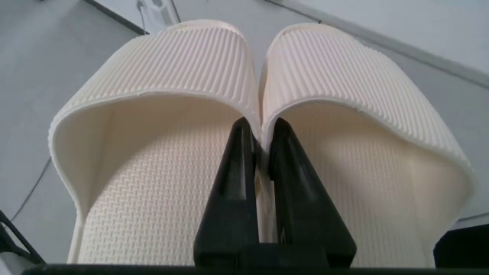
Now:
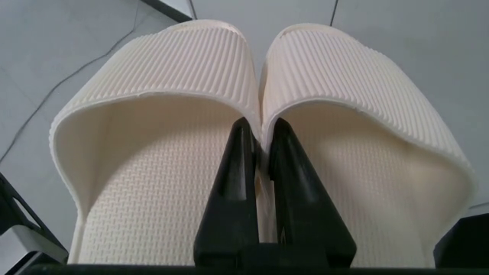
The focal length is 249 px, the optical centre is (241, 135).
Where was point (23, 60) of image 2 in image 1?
[47, 97]
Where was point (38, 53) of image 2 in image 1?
[60, 91]
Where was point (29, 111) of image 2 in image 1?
hidden
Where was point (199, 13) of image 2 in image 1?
hidden
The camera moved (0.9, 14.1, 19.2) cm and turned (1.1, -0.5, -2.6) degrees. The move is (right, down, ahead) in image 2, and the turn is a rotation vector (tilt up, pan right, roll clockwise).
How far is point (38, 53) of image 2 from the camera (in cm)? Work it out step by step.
Same point in image 1: (60, 91)
Lens distortion: small
Corrected for the turn = (60, 91) rotated by (-1.1, 0.5, 2.6) degrees = (66, 88)
Disparity in y = 88 − 53 = 35 px
Pixels from centre = 88 − 135 = -47 px
Depth = (focal length × move down − pixels from centre × move ahead) ÷ disparity = (249 × 14.1 − (-47) × 19.2) ÷ 35 = (3510.9 − (-902.4)) ÷ 35 = 4413.3 ÷ 35 = 126.1 cm
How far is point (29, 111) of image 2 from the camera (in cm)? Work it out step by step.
Same point in image 1: hidden, so can't triangulate
Estimated depth ≈ 113.7 cm
